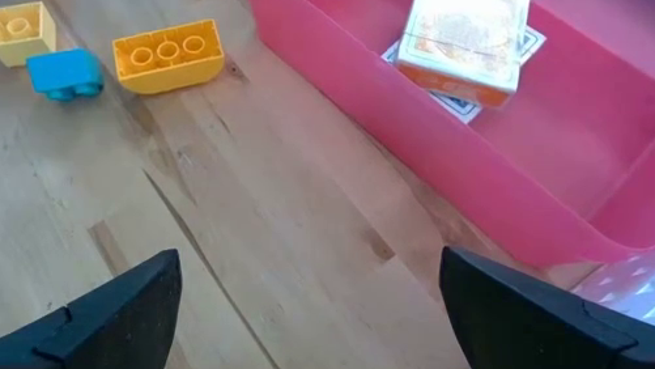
| Own-frame vertical TCP shift toward the yellow brick at (22, 30) | Up |
| distance from fingertips to the pink plastic tray at (568, 170) | 21.8 cm |
| the yellow brick at (22, 30) left/right from fingers | 17.2 cm left |
| remaining stroke from fingertips to the yellow brick at (22, 30) | 18.9 cm |
